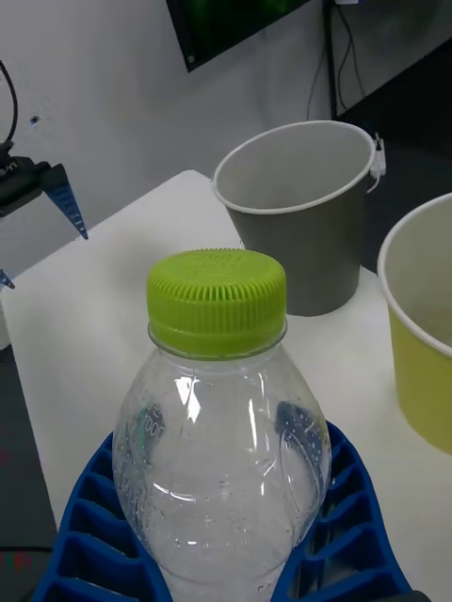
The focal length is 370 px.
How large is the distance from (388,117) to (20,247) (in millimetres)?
2264

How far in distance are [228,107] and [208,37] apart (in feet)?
1.950

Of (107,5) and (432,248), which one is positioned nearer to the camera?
(432,248)

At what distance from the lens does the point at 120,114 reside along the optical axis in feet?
5.485

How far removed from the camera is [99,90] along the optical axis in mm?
1572

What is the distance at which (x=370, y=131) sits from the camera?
2.267 metres

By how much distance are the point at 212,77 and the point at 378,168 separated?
973 millimetres

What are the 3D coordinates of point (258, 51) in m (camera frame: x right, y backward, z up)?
(0.188, -1.900, 1.316)

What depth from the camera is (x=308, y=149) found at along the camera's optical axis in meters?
0.554

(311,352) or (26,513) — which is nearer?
(311,352)

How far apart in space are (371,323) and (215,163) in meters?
1.787

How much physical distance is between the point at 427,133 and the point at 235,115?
3.583 feet

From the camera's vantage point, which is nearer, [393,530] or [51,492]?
[393,530]

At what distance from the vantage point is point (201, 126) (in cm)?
193.8

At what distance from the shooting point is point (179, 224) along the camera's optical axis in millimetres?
875

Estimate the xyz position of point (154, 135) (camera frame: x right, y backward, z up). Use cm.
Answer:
(-33.3, -181.8, 83.3)

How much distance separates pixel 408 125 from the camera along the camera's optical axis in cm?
218.1

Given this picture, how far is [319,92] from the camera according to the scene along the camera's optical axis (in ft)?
7.443

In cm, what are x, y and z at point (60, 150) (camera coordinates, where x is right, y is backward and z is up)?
(-70.6, -160.4, 67.5)

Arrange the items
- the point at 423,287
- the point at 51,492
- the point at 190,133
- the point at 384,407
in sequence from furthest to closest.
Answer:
1. the point at 190,133
2. the point at 51,492
3. the point at 384,407
4. the point at 423,287

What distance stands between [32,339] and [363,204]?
67.2 centimetres

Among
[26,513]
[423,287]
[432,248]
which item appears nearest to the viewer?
[432,248]

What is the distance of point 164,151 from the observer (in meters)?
1.893
